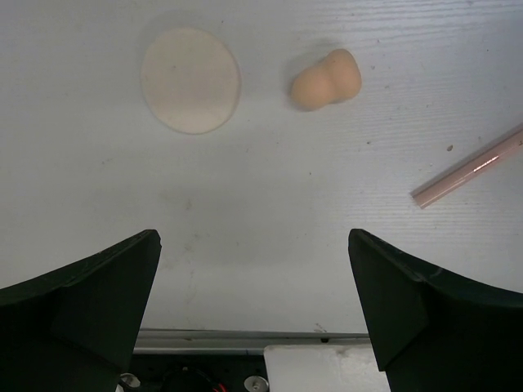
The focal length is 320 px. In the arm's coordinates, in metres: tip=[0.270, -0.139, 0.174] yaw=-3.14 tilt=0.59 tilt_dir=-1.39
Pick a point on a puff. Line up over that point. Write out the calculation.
Puff: pixel (190, 79)
Where the gripper would land: (278, 165)
Gap right in the image ≈ -0.076 m
Gap up in the image ≈ 0.077 m
Image right, in the arm's axes = (cos(yaw), sin(yaw)) = (cos(-3.14), sin(-3.14)) = (-1.000, -0.002)
Image up, in the arm's axes = (-sin(yaw), cos(yaw)) = (0.002, -1.000)
Move = gap right · image right + gap up · image up = -0.076 · (-1.000, -0.002) + 0.077 · (0.002, -1.000) = (0.076, -0.077) m
Goal = tip + move = (0.270, -0.139) + (0.076, -0.077) = (0.346, -0.216) m
Distance to move = √(0.076² + (-0.077)²) = 0.108 m
Lined up to begin with (within 0.02 m)? 0.108 ≥ 0.02, so no
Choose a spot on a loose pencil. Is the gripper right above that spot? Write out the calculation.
Loose pencil: pixel (470, 168)
Where the gripper would land: (278, 165)
Gap right in the image ≈ 0.172 m
Gap up in the image ≈ 0.001 m
Image right, in the arm's axes = (cos(yaw), sin(yaw)) = (cos(-3.14), sin(-3.14)) = (-1.000, -0.002)
Image up, in the arm's axes = (-sin(yaw), cos(yaw)) = (0.002, -1.000)
Move = gap right · image right + gap up · image up = 0.172 · (-1.000, -0.002) + 0.001 · (0.002, -1.000) = (-0.172, -0.001) m
Goal = tip + move = (0.270, -0.139) + (-0.172, -0.001) = (0.098, -0.140) m
Distance to move = √((-0.172)² + (-0.001)²) = 0.172 m
Lined up (within 0.02 m)? 0.172 ≥ 0.02, so no
